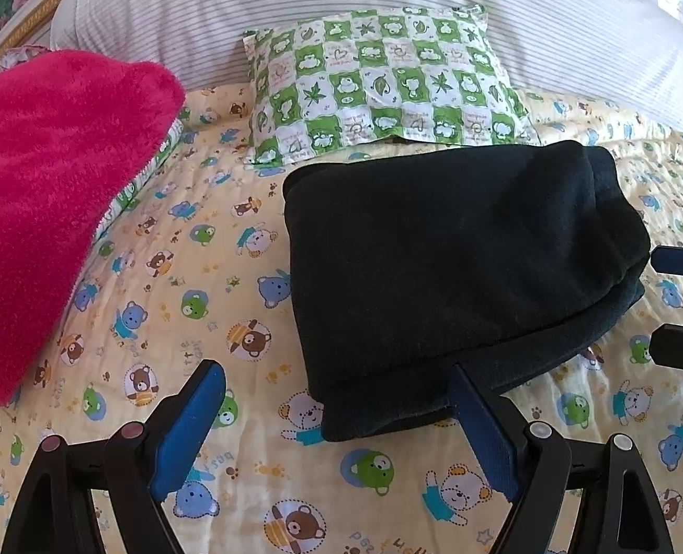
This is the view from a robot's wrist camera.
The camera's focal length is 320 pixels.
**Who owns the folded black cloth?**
Can't tell from the photo.

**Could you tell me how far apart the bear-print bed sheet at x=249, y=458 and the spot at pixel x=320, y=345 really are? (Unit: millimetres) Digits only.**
83

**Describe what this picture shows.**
A folded black cloth lies on a bed with a cartoon-animal print sheet, near a green-and-white checked pillow and a fuzzy bright pink item, with dark gripper fingers in the foreground.

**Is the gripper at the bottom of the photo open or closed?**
The gripper is open, with its fingers spread apart.

